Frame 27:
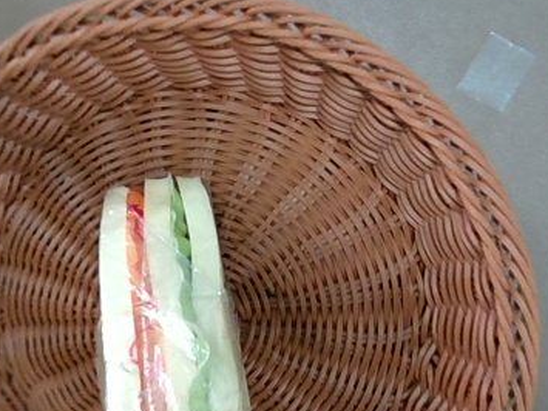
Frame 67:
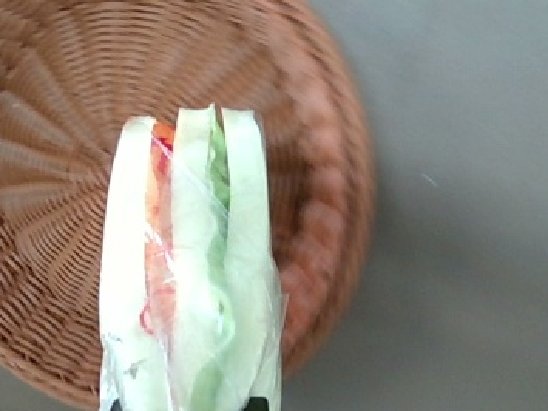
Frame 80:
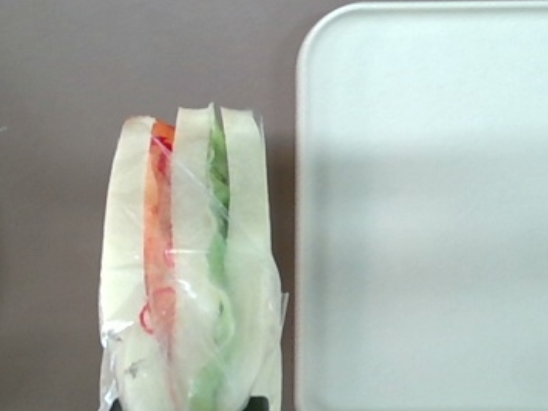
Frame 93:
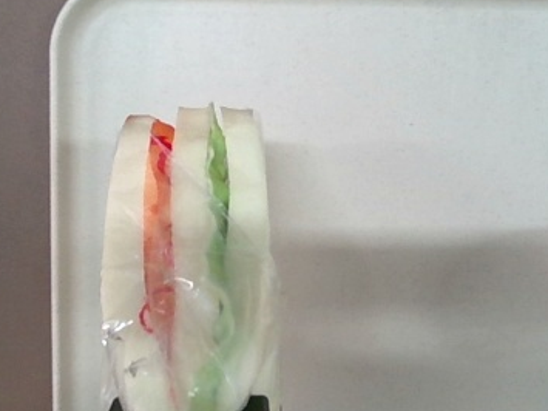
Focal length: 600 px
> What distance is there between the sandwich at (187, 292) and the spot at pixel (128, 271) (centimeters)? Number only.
1.9
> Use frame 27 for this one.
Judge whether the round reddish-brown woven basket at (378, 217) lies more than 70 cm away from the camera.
nope
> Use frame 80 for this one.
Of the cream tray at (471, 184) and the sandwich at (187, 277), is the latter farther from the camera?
nope
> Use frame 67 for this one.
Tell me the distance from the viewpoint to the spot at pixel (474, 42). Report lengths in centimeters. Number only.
33.6
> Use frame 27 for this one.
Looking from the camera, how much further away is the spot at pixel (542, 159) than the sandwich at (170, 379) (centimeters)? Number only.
7.7
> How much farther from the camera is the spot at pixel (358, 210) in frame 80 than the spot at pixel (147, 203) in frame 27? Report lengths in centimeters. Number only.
9.2
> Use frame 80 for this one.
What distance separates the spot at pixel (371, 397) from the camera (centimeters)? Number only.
38.4
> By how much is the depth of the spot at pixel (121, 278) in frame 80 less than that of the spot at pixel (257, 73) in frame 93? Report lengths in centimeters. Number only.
10.0
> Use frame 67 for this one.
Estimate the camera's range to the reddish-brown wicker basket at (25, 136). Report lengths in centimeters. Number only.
38.7
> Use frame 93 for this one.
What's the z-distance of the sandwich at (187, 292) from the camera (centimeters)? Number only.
15.6
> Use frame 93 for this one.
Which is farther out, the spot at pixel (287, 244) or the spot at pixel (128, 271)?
spot at pixel (287, 244)
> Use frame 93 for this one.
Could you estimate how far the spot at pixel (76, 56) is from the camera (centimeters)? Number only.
25.7
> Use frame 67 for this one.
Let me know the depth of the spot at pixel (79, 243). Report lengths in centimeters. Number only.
39.1
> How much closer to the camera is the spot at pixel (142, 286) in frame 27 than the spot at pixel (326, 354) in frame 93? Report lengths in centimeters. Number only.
3.6
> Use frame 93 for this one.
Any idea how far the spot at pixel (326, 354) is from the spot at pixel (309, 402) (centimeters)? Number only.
2.4
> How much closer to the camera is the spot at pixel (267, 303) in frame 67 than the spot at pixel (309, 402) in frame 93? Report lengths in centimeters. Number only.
11.5
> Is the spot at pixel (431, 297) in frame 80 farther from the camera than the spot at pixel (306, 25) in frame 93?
yep
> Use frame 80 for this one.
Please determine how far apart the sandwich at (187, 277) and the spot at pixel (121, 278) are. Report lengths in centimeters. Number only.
1.9
